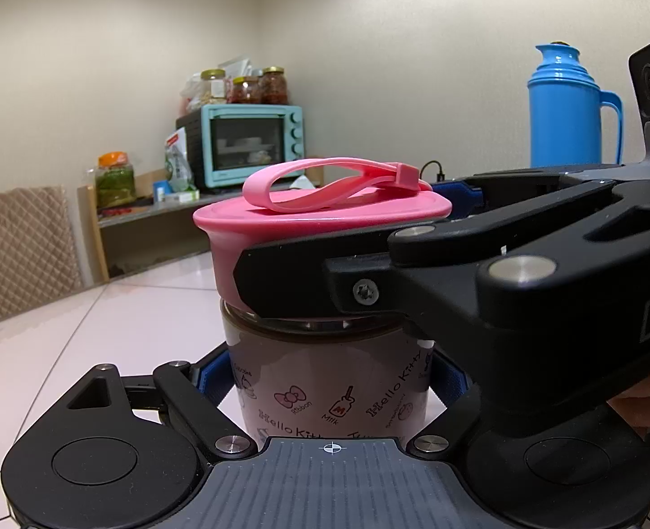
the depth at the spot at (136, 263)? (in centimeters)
111.2 cm, roughly.
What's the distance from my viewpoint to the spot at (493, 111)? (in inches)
32.0 in or so.
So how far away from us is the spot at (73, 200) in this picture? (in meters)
The camera is 0.916 m from the spot at (73, 200).
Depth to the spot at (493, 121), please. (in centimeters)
About 82.1 cm from the camera.
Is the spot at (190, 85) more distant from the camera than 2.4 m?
Nope
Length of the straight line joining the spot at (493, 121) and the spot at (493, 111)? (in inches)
Roughly 1.2 in.
